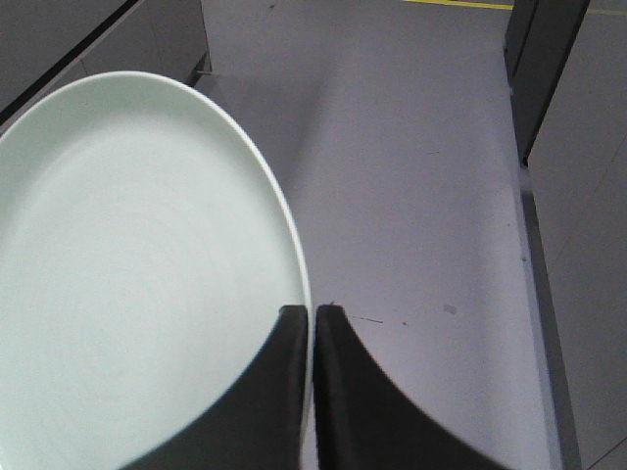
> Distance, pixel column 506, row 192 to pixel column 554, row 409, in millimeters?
About 724 mm.
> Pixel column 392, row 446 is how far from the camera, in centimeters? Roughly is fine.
About 6 cm.
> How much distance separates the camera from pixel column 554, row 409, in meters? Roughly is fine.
About 1.06 m.
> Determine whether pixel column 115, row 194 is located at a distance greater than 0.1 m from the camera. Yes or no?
Yes.
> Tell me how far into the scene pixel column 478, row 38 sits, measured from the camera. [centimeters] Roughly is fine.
About 235 cm.
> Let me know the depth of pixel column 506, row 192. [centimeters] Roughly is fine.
About 157 cm.
